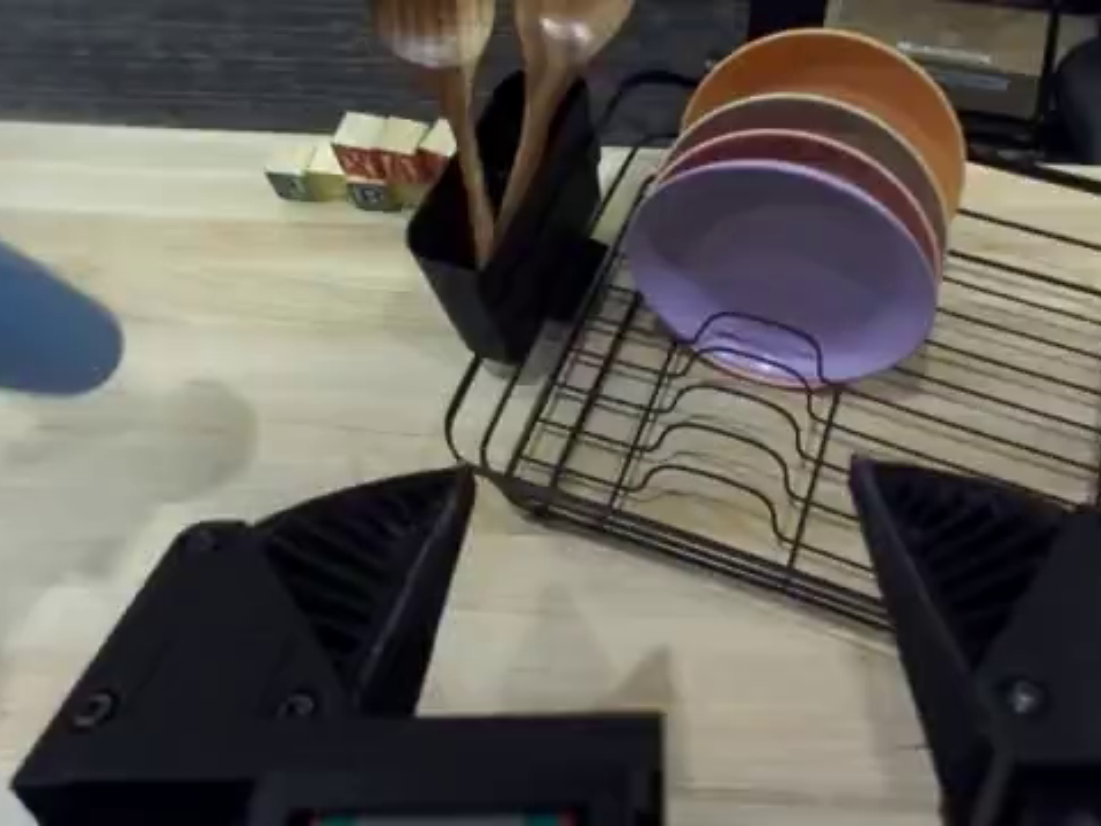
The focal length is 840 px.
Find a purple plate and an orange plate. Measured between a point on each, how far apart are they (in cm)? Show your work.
Purple plate: pixel (781, 267), depth ~ 48.3 cm
Orange plate: pixel (815, 60), depth ~ 48.1 cm
Offset in the image plane ~ 12.0 cm
Depth offset = 48.3 - 48.1 = 0.2 cm
Distance = sqrt(offset in the image plane**2 + depth offset**2) = sqrt(12.0**2 + 0.2**2) = 12.0 cm
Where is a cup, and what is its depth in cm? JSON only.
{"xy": [10, 331], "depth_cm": 36.3}
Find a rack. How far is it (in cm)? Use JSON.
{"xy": [664, 455], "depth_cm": 52.5}
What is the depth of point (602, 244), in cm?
56.7
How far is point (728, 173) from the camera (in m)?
0.42
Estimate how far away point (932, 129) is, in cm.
47.4
